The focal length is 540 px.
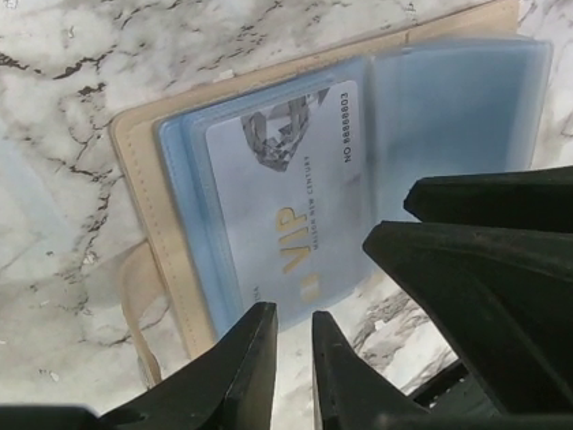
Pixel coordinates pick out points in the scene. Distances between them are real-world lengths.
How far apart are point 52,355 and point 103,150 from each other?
0.232 feet

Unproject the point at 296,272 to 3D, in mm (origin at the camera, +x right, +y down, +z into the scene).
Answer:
(4, 22, 202)

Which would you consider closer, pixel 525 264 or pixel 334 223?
pixel 525 264

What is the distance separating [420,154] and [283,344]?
98 millimetres

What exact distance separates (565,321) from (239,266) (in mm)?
104

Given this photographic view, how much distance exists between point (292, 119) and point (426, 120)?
0.181 feet

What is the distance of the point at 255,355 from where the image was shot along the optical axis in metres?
0.104

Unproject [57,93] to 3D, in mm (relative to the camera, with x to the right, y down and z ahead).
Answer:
(-58, -31, 141)

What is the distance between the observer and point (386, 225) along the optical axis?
0.165m

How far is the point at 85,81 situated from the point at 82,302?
6.9 cm

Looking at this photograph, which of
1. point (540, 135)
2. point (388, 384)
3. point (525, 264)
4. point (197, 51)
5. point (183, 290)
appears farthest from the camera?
point (540, 135)

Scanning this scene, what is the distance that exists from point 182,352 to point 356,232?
81mm

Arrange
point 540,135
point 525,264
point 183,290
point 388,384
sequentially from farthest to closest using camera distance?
point 540,135
point 183,290
point 525,264
point 388,384

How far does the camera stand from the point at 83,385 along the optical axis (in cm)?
18.4

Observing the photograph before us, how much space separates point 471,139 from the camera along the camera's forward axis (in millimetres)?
198

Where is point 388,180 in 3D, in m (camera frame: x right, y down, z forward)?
(0.039, -0.013, 0.207)

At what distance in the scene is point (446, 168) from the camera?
0.673 feet

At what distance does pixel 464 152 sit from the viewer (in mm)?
201

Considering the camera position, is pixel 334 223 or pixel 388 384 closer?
pixel 388 384

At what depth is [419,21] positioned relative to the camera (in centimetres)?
19.1

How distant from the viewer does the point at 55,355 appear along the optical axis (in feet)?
0.570

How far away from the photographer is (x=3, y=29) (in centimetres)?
13.0

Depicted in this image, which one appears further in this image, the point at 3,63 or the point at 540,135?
the point at 540,135
